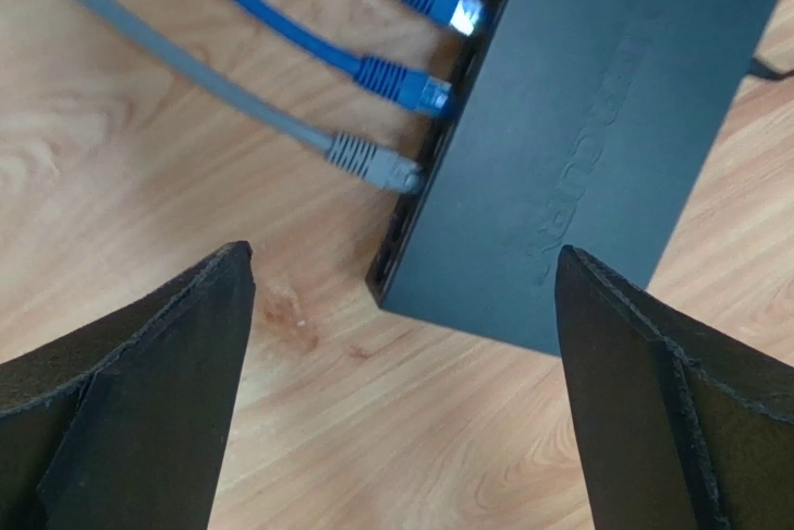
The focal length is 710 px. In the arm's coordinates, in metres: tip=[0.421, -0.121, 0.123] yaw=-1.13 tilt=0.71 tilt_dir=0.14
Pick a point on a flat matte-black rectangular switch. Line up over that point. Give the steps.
Flat matte-black rectangular switch: pixel (591, 129)
Going straight down, the gripper lands at: (329, 171)
Error right in the picture ≈ 0.089 m
Error up in the picture ≈ 0.017 m
Picture right, in the arm's axes = (cos(yaw), sin(yaw)) = (cos(-1.13), sin(-1.13)) = (0.427, -0.904)
Picture up, in the arm's axes = (-sin(yaw), cos(yaw)) = (0.904, 0.427)
Move = error right × picture right + error up × picture up = 0.089 × (0.427, -0.904) + 0.017 × (0.904, 0.427) = (0.053, -0.073) m
Target = tip + move = (0.421, -0.121) + (0.053, -0.073) = (0.474, -0.194) m
Distance to move = √(0.053² + (-0.073)²) = 0.090 m
Lined up to begin with (within 0.02 m)? 0.090 ≥ 0.02, so no
